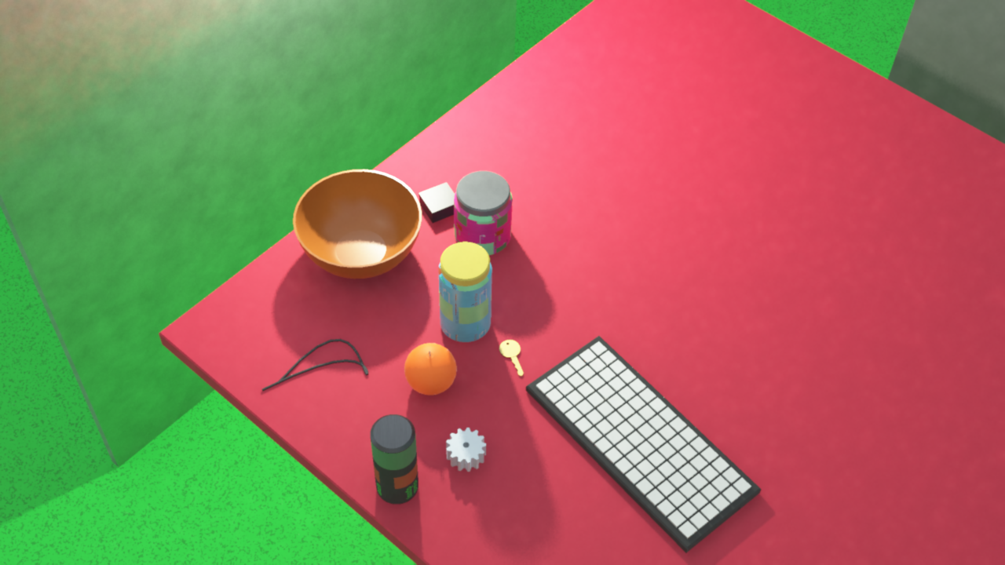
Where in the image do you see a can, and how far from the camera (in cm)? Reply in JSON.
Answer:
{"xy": [395, 458], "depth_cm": 152.0}

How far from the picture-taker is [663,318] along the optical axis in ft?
5.893

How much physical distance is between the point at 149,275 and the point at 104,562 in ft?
1.807

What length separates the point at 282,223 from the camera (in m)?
2.449

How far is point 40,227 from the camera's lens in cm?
195.5

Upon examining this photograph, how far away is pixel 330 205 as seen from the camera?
1865 millimetres

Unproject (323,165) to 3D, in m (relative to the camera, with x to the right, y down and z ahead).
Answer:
(-0.336, -0.221, 2.448)

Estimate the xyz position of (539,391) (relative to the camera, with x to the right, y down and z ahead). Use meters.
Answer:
(0.048, 0.143, 1.702)

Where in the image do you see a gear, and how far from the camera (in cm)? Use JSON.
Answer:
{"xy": [465, 450], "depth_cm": 163.7}

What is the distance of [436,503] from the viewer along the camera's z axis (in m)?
1.616

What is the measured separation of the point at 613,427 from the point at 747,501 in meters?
0.191

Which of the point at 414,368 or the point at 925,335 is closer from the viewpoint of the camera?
the point at 414,368

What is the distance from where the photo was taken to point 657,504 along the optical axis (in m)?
1.606

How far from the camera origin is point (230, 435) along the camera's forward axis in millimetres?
2531

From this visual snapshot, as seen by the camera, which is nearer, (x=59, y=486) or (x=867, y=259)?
(x=867, y=259)

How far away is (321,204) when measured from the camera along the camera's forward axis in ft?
6.084

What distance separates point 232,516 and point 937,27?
1.687 m

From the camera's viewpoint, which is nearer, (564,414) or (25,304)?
(564,414)

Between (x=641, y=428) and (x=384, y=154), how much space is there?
3.623 feet
